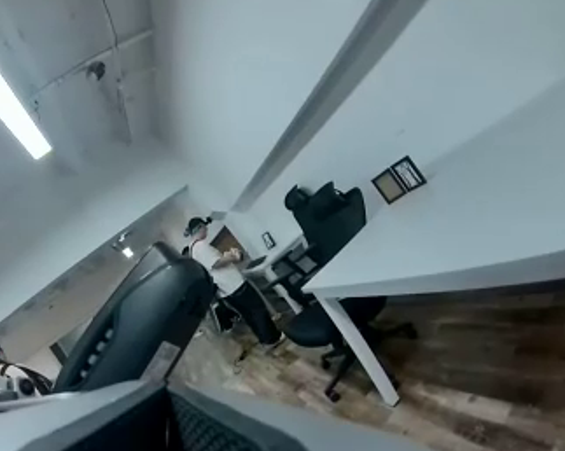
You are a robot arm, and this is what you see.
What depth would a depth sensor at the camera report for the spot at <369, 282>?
0.77 metres
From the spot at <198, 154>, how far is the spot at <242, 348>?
2.35 metres
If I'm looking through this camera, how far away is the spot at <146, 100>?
2.67 metres
